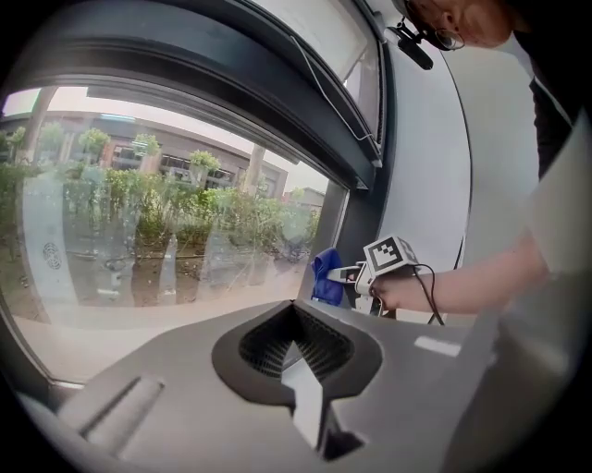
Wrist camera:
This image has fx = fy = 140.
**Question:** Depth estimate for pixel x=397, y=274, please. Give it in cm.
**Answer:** It's roughly 20.0 cm from the lens.

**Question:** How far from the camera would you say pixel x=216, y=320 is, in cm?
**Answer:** That's 7.0 cm.

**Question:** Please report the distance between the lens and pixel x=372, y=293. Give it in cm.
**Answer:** Looks like 21.7 cm.

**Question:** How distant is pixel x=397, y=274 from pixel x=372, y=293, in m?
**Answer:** Looks like 0.054 m.

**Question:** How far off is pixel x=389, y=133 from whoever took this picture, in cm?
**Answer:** Approximately 34.8 cm.

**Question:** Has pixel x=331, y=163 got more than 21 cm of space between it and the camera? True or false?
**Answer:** True.

